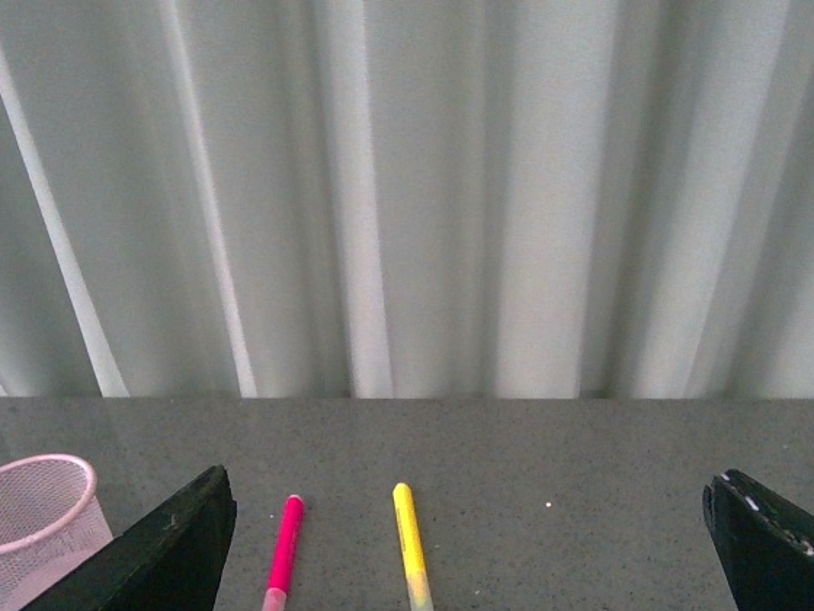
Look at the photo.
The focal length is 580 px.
1. From the wrist cam's point of view, where is the pink pen relative to the gripper's aim, horizontally and vertically?
left by 4.2 inches, then down by 11.1 inches
2. how far till the fingertips are even with the pink pen
around 9.1 inches
